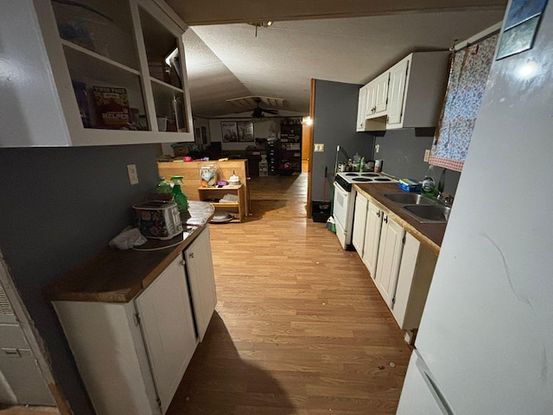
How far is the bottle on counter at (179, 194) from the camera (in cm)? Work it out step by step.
Opposite edges: (175, 176), (183, 212)
True span ≈ 26.6 cm
Span in pixels = √((183 − 175)² + (212 − 176)²) = 37 px
Focal length ≈ 220 px
Depth = focal length × true span ÷ span in pixels = 220 × 26.6 ÷ 37 = 158.2 cm
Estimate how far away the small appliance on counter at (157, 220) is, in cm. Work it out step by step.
Opposite edges: (136, 220), (181, 221)
True span ≈ 24.2 cm
Span in pixels = √((181 − 136)² + (221 − 220)²) = 45 px
Depth = focal length × true span ÷ span in pixels = 220 × 24.2 ÷ 45 = 118.3 cm
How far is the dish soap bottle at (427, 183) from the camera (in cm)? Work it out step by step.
Opposite edges: (428, 165), (428, 197)
True span ≈ 28.2 cm
Span in pixels = 197 − 165 = 32 px
Depth = focal length × true span ÷ span in pixels = 220 × 28.2 ÷ 32 = 193.9 cm
